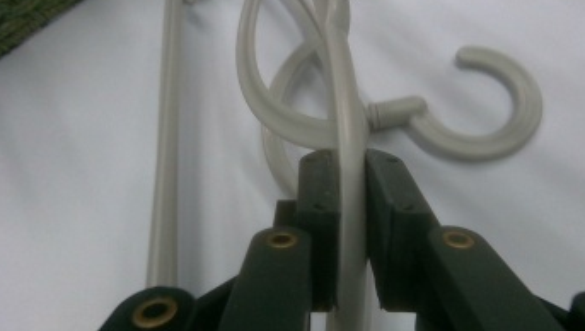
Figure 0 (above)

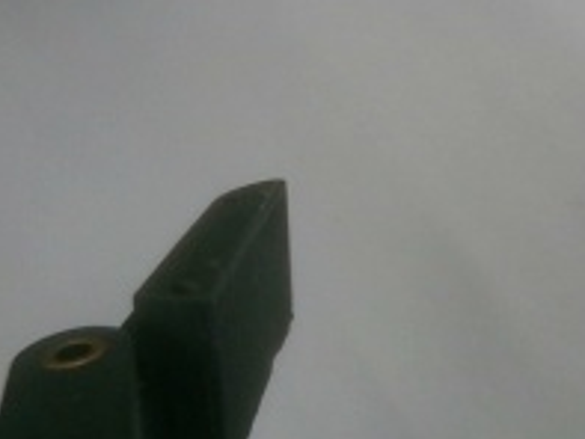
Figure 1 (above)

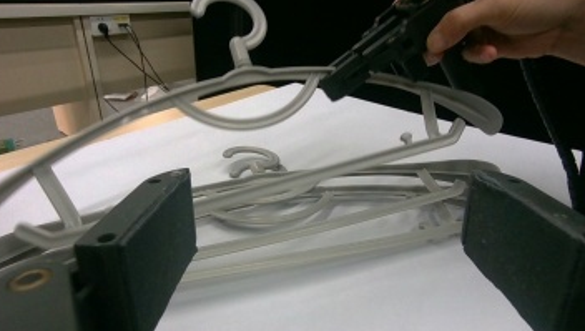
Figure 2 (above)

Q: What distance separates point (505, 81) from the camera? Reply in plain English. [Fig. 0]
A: Estimated at 179 millimeters.
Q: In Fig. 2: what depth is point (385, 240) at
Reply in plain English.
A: I'd estimate 314 millimeters.
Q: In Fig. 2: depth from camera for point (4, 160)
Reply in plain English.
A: 467 millimeters, roughly.
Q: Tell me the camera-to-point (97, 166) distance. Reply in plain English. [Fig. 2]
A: Point (97, 166) sits about 415 millimeters away.
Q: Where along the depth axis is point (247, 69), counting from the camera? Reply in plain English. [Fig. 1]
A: Close to 261 millimeters.
